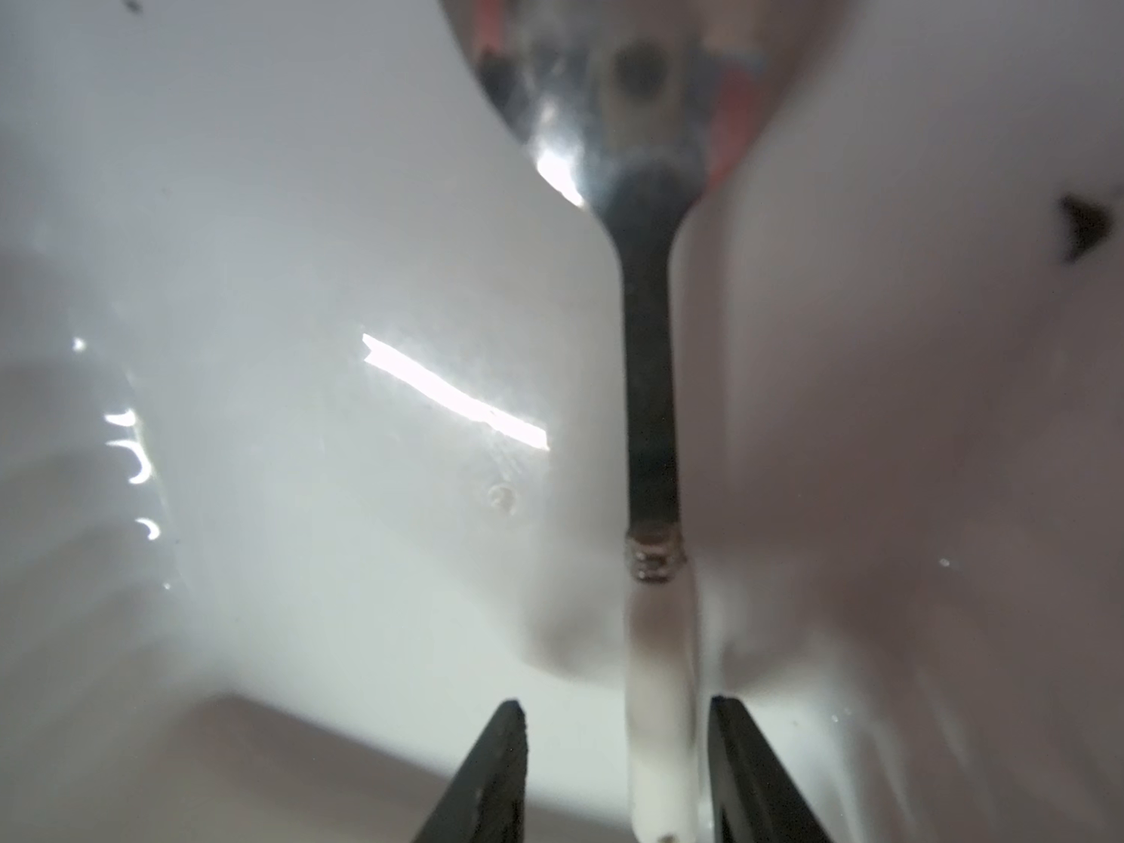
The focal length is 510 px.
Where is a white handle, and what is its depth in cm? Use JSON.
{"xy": [673, 819], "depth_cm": 9.7}
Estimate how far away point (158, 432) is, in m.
0.084
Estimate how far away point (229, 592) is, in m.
0.103
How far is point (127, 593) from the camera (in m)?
0.097
